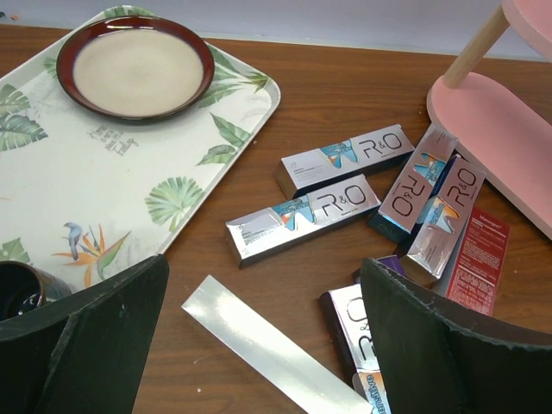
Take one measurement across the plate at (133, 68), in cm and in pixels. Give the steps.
Actual size ≈ 20.3 cm
Edges: (56, 68), (214, 68)
Apparent size = 214 − 56 = 158 px
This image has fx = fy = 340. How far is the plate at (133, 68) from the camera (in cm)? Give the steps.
Distance from the camera = focal length × actual size / apparent size = 340 × 20.3 / 158 = 43.7 cm
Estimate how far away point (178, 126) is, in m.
0.45
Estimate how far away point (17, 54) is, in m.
0.47
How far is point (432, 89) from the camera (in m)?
0.54
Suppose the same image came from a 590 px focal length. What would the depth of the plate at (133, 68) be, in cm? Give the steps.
Distance from the camera = focal length × actual size / apparent size = 590 × 20.3 / 158 = 75.8 cm
